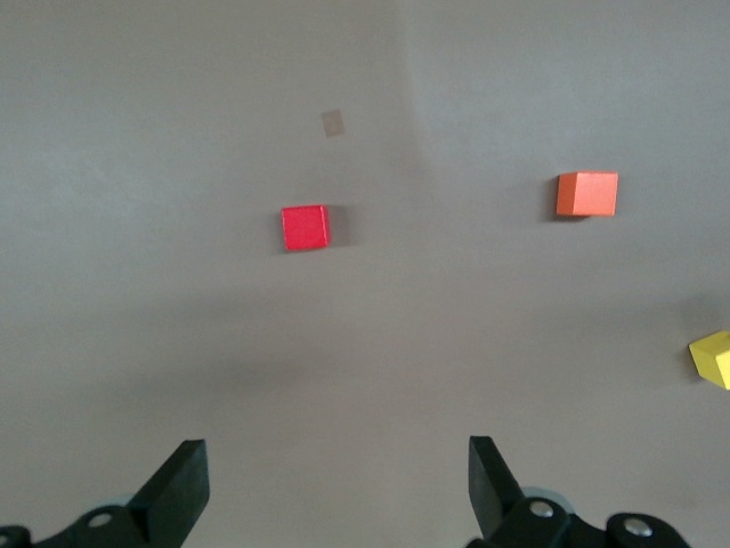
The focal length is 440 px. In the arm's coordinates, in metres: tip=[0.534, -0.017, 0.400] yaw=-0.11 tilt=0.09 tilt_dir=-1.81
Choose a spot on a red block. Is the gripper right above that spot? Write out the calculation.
Red block: pixel (305, 223)
Where the gripper would land: (364, 271)
Error right in the picture: about -0.066 m
Error up in the picture: about 0.064 m
Picture right, in the arm's axes = (cos(yaw), sin(yaw)) = (cos(-0.11), sin(-0.11)) = (0.994, -0.110)
Picture up, in the arm's axes = (-sin(yaw), cos(yaw)) = (0.110, 0.994)
Move = error right * picture right + error up * picture up = -0.066 * (0.994, -0.110) + 0.064 * (0.110, 0.994) = (-0.059, 0.071) m
New position = tip + move = (0.534, -0.017) + (-0.059, 0.071) = (0.475, 0.054) m
Length of the move = sqrt((-0.059)^2 + 0.071^2) = 0.092 m
Lined up (within 0.02 m)? 0.092 >= 0.02, so no
